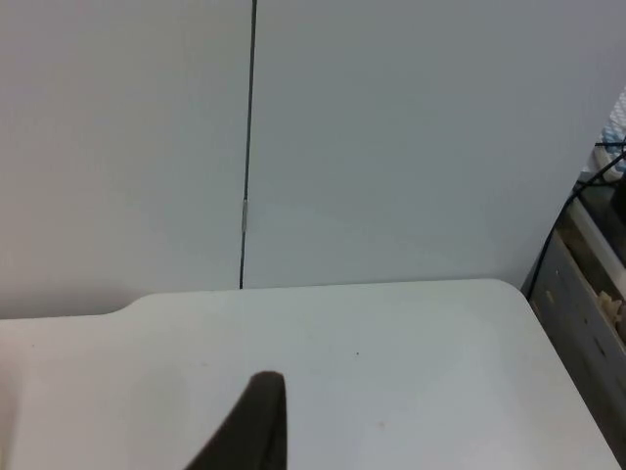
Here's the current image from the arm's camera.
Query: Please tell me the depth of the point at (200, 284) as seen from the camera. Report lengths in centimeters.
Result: 74.8cm
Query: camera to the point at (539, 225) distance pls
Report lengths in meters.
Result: 0.789m
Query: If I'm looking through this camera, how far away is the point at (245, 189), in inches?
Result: 25.8in
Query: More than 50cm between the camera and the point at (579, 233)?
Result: yes
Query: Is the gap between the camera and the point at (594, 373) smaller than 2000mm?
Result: yes
